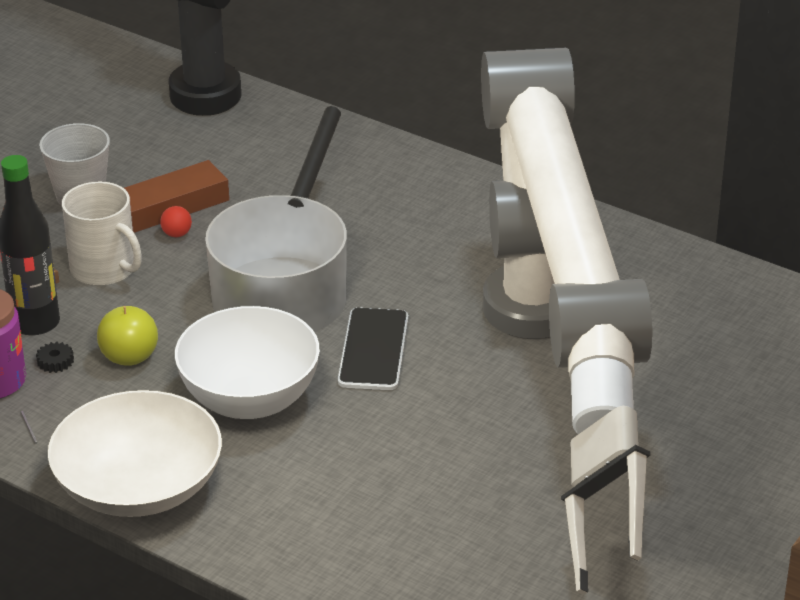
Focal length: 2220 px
<question>What's the distance from my viewpoint to the ball at pixel <176, 221> (meters)?</question>
<answer>2.80 meters.</answer>
<question>So how far away from us is the gear at pixel <55, 357> in this picture (meters)?</question>
<answer>2.62 meters.</answer>
<question>The point at <782, 165> is less than 2 meters from camera, true? Write 1 for yes and 0 for no.</question>
<answer>0</answer>
<question>In three-dimensional space, how far apart are the point at <269, 234> and the gear at pixel <55, 357> (meters)?</question>
<answer>0.32 meters.</answer>
<question>Say how far the point at <486, 133> is from the ball at pixel <176, 221>. Answer in meters.</question>
<answer>1.55 meters.</answer>
<question>Report the depth value at the point at <296, 207>. Answer in meters.</question>
<answer>2.74 meters.</answer>
<question>Work out how far the point at <329, 216> is from the camera's viewpoint. Answer in meters.</question>
<answer>2.72 meters.</answer>
